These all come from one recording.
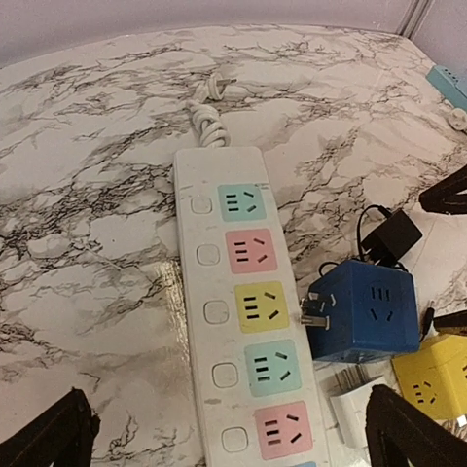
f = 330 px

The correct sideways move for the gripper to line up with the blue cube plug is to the right.
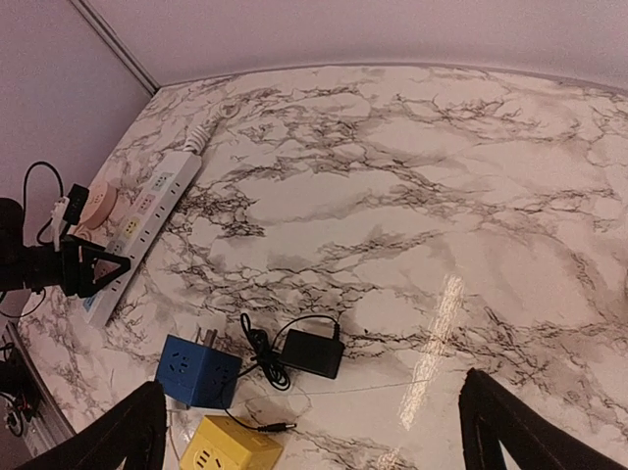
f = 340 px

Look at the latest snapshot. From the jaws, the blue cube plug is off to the left as seen in the photo.
